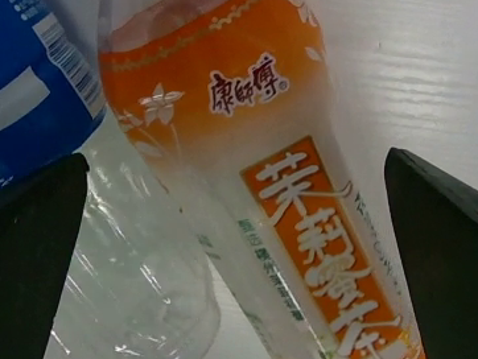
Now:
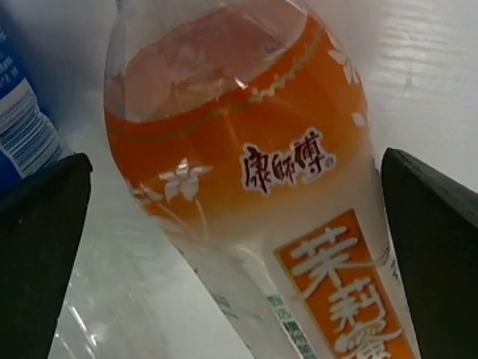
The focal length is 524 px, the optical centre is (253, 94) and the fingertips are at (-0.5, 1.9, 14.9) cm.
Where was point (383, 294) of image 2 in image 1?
[349, 228]
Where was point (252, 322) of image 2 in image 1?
[230, 256]
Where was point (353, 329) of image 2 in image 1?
[322, 262]
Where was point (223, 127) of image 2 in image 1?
[191, 54]
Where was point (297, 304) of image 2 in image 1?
[266, 230]
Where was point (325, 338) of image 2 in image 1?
[296, 269]
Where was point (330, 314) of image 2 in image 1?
[299, 244]
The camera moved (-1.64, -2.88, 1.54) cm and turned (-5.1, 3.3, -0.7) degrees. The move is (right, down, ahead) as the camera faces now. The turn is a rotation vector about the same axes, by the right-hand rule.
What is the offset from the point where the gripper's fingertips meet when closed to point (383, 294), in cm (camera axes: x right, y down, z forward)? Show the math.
In image 1: (349, 228)
Lens distortion: small
Without the rotation = (349, 228) rotated by (5.1, -3.3, 0.7) degrees = (315, 179)
Shift in y = 179 - 294 = -115 px
Pixels from centre = 179 - 94 = 85 px
Depth = (focal length * move down - pixels from centre * move ahead) / shift = (524 * (-2.88) - 85 * 1.54) / (-115) = (-1509.12 - 130.9) / (-115) = -1640.02 / (-115) = 14.3 cm
Right of the camera = (x - centre x) * depth / focal length = (383 - 253) * 14.3 / 524 = 3.5 cm
Down from the camera = (y - centre y) * depth / focal length = (294 - 94) * 14.3 / 524 = 5.5 cm
Offset = (right, down, depth) - fingertips = (3.5, 5.5, 14.3) - (-0.5, 1.9, 14.9) = (4.0, 3.6, -0.6) cm
Between the fingers? no
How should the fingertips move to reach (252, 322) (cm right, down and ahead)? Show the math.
In image 1: (230, 256)
Lens distortion: small
Without the rotation = (230, 256) rotated by (5.1, -3.3, 0.7) degrees = (199, 206)
Shift in y = 206 - 322 = -116 px
Pixels from centre = 206 - 94 = 112 px
Depth = (focal length * move down - pixels from centre * move ahead) / shift = (524 * (-2.88) - 112 * 1.54) / (-116) = (-1509.12 - 172.48) / (-116) = -1681.6 / (-116) = 14.5 cm
Right of the camera = (x - centre x) * depth / focal length = (252 - 253) * 14.5 / 524 = 0.0 cm
Down from the camera = (y - centre y) * depth / focal length = (322 - 94) * 14.5 / 524 = 6.3 cm
Offset = (right, down, depth) - fingertips = (0.0, 6.3, 14.5) - (-0.5, 1.9, 14.9) = (0.5, 4.4, -0.4) cm
Between the fingers? no
